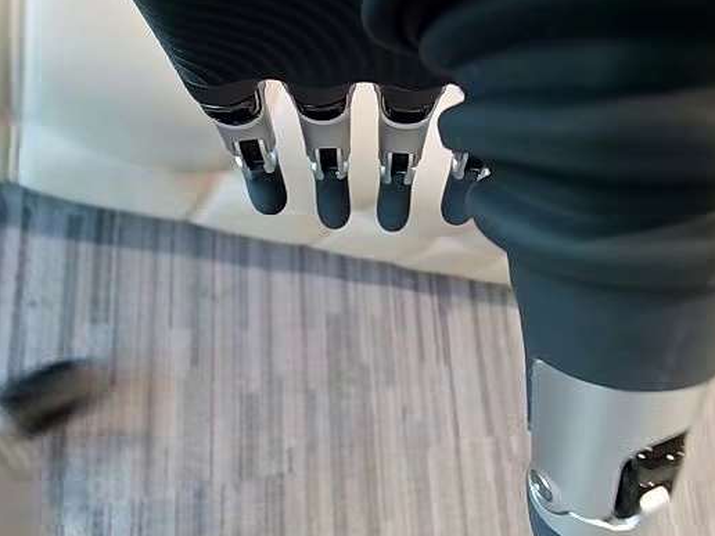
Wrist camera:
Query: Checking: how far is point (229,507) from my camera right now (centimeters)? Round it. Don't use digits.
Result: sixty-two centimetres
Query: Looking at this photo, would you say point (103,169) is nearer to the camera than point (351,364)? Yes or no?
Result: yes
Query: camera distance: point (257,13) less than point (43,302)? Yes or no?
Result: yes
Query: What's the camera's distance to point (661,528) (centimeters)? Round it. Don't use digits.
Result: one hundred thirty-eight centimetres
